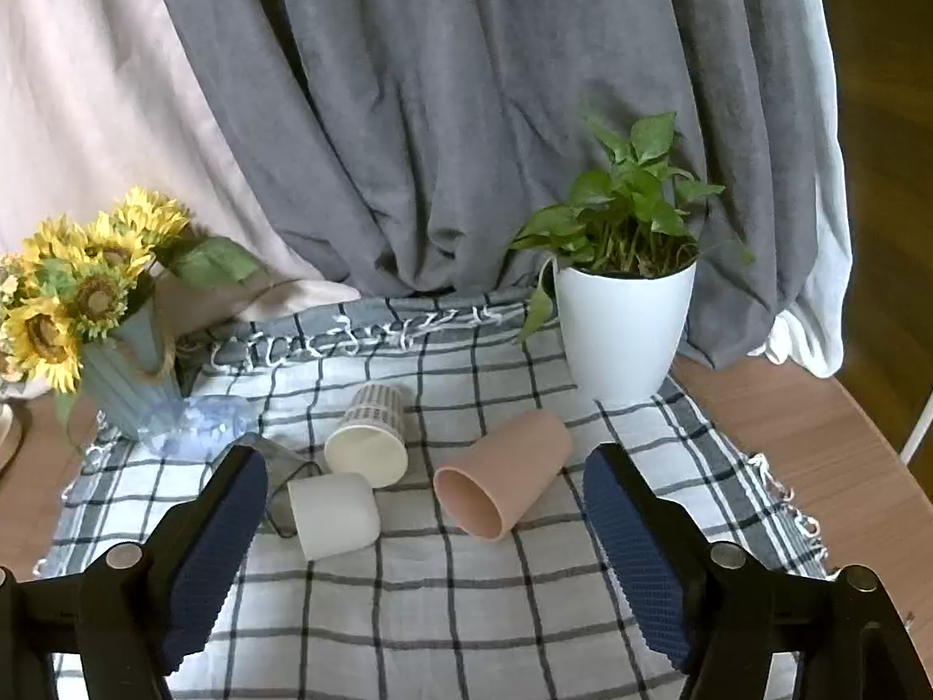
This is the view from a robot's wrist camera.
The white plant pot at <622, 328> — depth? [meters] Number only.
0.435
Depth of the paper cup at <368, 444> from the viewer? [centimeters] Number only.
43.6
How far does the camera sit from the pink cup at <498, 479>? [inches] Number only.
14.2
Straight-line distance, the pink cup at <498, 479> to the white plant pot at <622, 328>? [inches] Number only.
7.1
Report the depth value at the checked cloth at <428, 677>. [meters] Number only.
0.293
